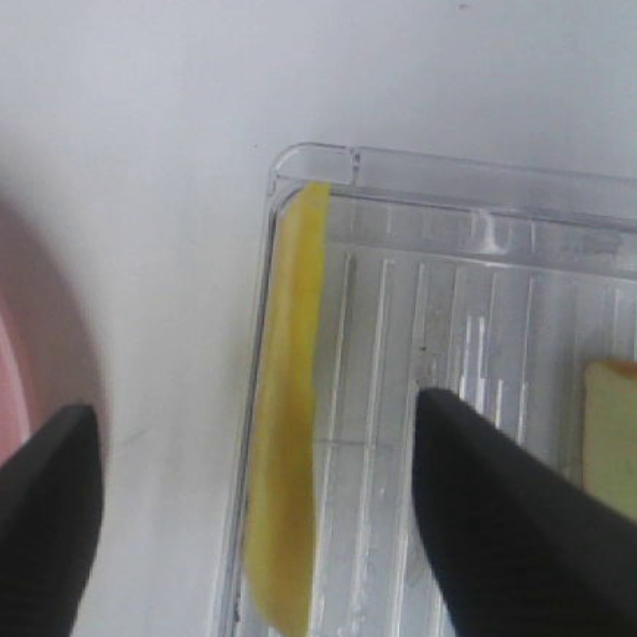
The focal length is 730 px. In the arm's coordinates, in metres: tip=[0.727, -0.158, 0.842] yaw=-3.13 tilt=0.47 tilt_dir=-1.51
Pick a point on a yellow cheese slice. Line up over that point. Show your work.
Yellow cheese slice: at (288, 417)
Spot straight below the gripper: (246, 425)
Error right in the picture ≈ 0.008 m
Error up in the picture ≈ 0.003 m
Picture right, in the arm's axes = (cos(yaw), sin(yaw)) = (cos(-3.13), sin(-3.13)) = (-1.000, -0.012)
Picture up, in the arm's axes = (-sin(yaw), cos(yaw)) = (0.012, -1.000)
Move = error right × picture right + error up × picture up = 0.008 × (-1.000, -0.012) + 0.003 × (0.012, -1.000) = (-0.008, -0.003) m
Goal = tip + move = (0.727, -0.158) + (-0.008, -0.003) = (0.719, -0.161) m
Length of the move = √((-0.008)² + (-0.003)²) = 0.009 m
Lined up to begin with (within 0.02 m)? 0.009 < 0.02, so yes
